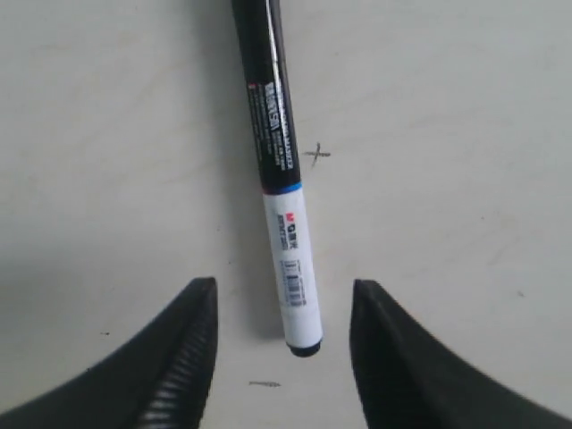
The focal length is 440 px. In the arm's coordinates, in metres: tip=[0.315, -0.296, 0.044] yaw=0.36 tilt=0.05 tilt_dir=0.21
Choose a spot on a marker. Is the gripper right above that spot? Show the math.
Marker: at (282, 206)
Where the gripper would land: (283, 242)
Offset right in the image ≈ 0.000 m
Offset up in the image ≈ 0.014 m
Image right, in the arm's axes = (cos(yaw), sin(yaw)) = (cos(0.36), sin(0.36)) = (0.936, 0.352)
Image up, in the arm's axes = (-sin(yaw), cos(yaw)) = (-0.352, 0.936)
Move = offset right * image right + offset up * image up = 0.000 * (0.936, 0.352) + 0.014 * (-0.352, 0.936) = (-0.005, 0.013) m
Target = tip + move = (0.315, -0.296) + (-0.005, 0.013) = (0.310, -0.283) m
Distance to move = sqrt((-0.005)^2 + 0.013^2) = 0.014 m
Lined up (within 0.02 m)? 0.014 < 0.02, so yes
